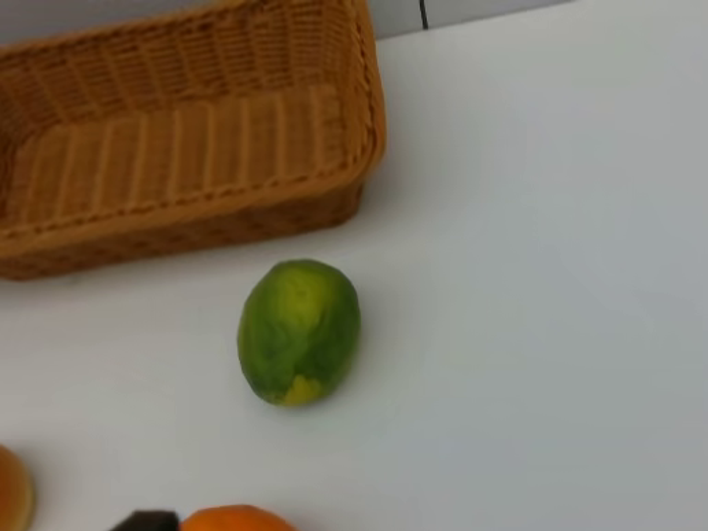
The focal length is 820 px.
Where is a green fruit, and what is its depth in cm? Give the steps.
Pixel: (299, 332)
Edge pixels: (299, 260), (299, 404)
Span in the image = 404 − 260 = 144 px
Actual span ≈ 7.7 cm
Depth = focal length × actual span / span in the image = 820 × 7.7 / 144 = 43.8 cm
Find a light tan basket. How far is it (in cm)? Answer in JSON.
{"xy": [179, 152], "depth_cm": 58.2}
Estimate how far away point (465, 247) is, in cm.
50.8
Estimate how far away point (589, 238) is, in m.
0.500
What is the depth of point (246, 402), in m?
0.463
